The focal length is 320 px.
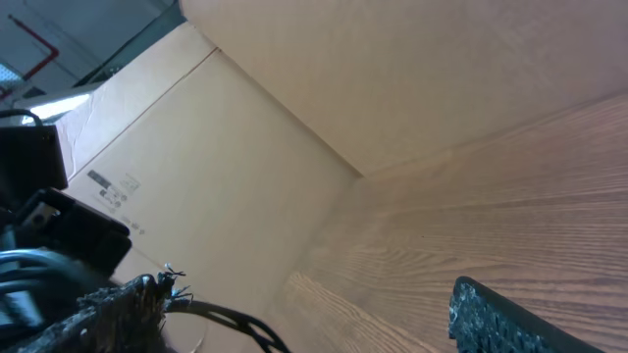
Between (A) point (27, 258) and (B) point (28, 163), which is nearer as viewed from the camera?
(A) point (27, 258)

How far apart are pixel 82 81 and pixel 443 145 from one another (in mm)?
3199

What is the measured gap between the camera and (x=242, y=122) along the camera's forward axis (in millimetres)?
1037

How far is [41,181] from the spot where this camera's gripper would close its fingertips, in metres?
0.274

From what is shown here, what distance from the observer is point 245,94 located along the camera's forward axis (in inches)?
41.51

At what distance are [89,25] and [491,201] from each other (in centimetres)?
354.6

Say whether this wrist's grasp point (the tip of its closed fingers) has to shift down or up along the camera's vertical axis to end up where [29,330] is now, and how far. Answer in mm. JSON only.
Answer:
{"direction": "down", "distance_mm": 38}

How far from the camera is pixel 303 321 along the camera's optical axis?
27.82 inches

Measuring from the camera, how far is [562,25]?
37.2 centimetres

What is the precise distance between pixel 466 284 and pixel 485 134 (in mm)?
580

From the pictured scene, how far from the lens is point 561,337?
60mm

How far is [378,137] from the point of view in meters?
0.825

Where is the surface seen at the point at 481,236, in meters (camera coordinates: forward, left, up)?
(0.422, -0.227, -0.082)

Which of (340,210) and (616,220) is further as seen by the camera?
(340,210)

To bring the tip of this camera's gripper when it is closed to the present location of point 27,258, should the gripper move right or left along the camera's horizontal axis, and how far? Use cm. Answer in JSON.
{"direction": "left", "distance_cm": 15.9}

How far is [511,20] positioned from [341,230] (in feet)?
2.042

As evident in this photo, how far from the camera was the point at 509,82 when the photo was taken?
47.3 centimetres

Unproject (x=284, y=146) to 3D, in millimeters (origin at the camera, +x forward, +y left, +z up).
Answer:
(1062, 90, 95)

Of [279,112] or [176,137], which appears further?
[279,112]

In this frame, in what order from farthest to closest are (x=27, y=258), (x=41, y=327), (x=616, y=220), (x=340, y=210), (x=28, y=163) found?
(x=340, y=210)
(x=616, y=220)
(x=28, y=163)
(x=27, y=258)
(x=41, y=327)

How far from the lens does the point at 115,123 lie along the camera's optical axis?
36.77 inches

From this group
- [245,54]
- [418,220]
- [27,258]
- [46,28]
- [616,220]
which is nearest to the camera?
[27,258]

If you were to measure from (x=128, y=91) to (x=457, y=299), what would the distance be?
1.096 meters

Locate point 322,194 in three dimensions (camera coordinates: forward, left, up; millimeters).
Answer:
(1074, -38, -66)

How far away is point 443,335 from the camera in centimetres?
36.8

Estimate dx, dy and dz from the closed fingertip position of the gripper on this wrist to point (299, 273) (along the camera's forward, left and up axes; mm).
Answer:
(845, 33, -255)

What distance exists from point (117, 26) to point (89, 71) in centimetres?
49.1
